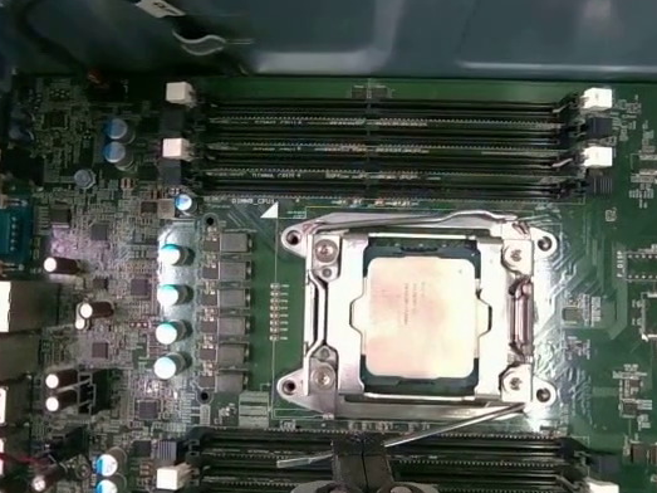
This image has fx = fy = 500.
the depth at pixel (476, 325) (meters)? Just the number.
0.179

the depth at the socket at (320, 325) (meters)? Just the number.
0.181

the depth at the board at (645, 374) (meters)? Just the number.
0.182

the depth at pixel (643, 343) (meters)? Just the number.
0.183

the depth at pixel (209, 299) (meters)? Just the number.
0.186

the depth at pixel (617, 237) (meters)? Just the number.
0.187

